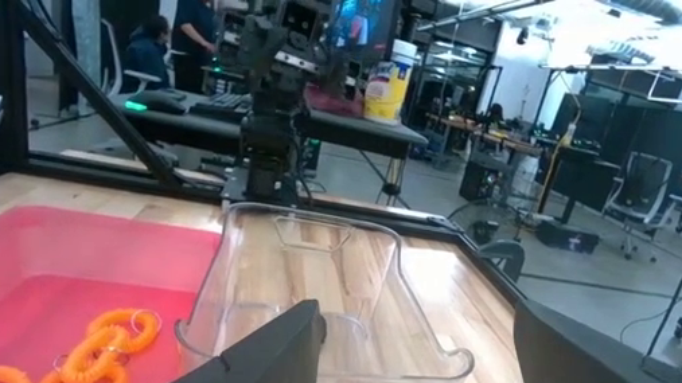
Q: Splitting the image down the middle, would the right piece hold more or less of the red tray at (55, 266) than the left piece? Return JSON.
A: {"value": "less"}
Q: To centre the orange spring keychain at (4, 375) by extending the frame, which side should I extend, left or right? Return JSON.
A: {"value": "left"}
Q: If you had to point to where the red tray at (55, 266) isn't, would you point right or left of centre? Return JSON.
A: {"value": "right"}
